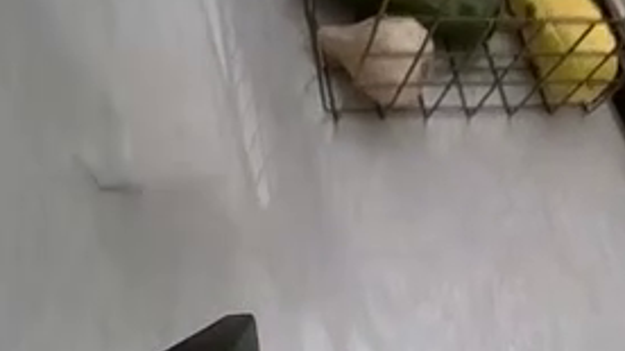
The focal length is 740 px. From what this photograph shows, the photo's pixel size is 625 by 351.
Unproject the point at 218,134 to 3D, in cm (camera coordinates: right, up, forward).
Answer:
(-4.6, 2.0, 38.3)

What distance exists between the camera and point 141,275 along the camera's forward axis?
0.335 meters

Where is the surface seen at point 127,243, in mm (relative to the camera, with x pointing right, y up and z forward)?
(-82, -31, 342)

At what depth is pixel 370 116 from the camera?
40.4 centimetres

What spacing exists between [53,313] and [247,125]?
0.132 metres

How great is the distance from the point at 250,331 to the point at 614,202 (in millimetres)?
342

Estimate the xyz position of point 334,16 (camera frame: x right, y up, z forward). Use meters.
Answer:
(0.013, 0.089, 0.428)

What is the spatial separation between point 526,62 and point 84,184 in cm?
25.9

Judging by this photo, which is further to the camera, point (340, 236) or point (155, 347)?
point (340, 236)

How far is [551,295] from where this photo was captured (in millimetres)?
358

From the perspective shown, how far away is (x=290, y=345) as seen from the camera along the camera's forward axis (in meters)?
0.325

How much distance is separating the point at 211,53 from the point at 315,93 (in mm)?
60

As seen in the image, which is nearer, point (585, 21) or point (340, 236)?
point (340, 236)

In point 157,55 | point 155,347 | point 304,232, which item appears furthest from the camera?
point 157,55

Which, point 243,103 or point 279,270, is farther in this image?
point 243,103

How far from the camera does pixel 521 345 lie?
340 mm

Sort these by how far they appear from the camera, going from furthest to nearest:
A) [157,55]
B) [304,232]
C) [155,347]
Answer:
[157,55] → [304,232] → [155,347]

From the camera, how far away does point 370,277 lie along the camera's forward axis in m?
0.350

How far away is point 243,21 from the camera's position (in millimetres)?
428

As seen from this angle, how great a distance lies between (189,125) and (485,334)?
18.0 cm

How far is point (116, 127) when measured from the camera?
37.6 cm

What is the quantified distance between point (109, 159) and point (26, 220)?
4.7 cm

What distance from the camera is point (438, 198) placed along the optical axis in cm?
38.1
